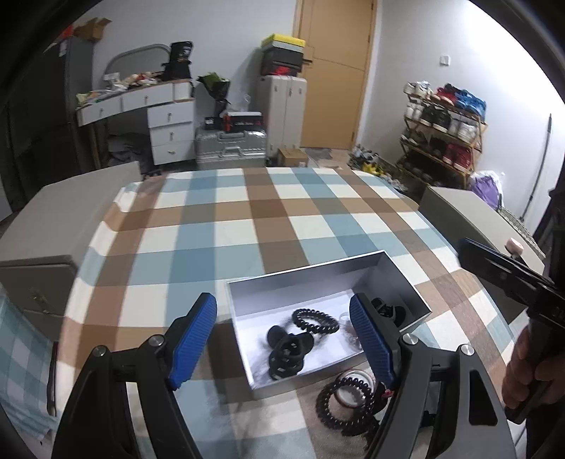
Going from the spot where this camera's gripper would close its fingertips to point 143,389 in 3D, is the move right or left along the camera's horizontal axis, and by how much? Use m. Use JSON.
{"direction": "left", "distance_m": 0.042}

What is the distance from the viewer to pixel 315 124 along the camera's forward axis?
204.7 cm

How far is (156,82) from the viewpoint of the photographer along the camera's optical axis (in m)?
1.027

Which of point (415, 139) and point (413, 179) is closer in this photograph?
point (415, 139)

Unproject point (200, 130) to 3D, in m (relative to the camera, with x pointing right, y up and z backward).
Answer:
(-0.570, 0.766, -1.285)

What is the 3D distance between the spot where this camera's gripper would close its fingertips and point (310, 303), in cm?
12.6

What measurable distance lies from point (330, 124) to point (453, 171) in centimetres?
144.3

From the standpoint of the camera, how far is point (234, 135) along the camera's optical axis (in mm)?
1238

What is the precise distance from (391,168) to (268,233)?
1.851m

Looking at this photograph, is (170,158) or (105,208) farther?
(170,158)

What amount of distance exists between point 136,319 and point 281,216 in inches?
11.17

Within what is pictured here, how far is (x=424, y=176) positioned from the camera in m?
1.316

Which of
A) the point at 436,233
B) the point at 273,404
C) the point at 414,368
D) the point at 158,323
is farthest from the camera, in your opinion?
the point at 436,233

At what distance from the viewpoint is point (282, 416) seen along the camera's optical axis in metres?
0.148

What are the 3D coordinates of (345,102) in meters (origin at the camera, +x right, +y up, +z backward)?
(0.675, 1.502, -1.937)

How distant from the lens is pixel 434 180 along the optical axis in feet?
4.098

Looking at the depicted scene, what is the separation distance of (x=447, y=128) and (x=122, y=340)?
1.759m

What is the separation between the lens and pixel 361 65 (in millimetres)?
1651

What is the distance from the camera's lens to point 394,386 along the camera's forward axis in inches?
2.15

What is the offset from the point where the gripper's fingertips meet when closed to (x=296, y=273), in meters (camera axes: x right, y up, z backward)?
(0.013, 0.004, -0.077)

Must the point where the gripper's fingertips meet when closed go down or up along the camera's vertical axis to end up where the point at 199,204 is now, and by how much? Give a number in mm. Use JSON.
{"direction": "up", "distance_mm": 106}

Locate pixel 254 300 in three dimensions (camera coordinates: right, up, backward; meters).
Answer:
(-0.029, -0.060, -0.214)

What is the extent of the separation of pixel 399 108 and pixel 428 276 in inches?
81.69

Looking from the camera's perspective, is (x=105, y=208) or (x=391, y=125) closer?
(x=105, y=208)

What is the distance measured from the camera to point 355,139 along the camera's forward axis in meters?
2.260

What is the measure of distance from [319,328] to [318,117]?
7.556ft

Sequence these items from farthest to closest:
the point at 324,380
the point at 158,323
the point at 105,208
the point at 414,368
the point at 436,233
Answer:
the point at 436,233 → the point at 105,208 → the point at 158,323 → the point at 324,380 → the point at 414,368
